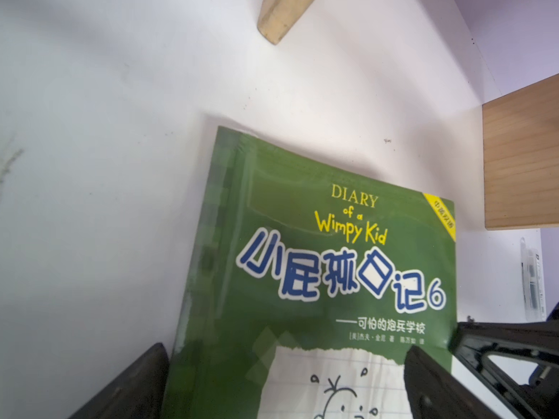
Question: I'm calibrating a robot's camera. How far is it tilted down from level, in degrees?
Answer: 55

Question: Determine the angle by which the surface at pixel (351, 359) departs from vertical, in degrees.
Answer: 75

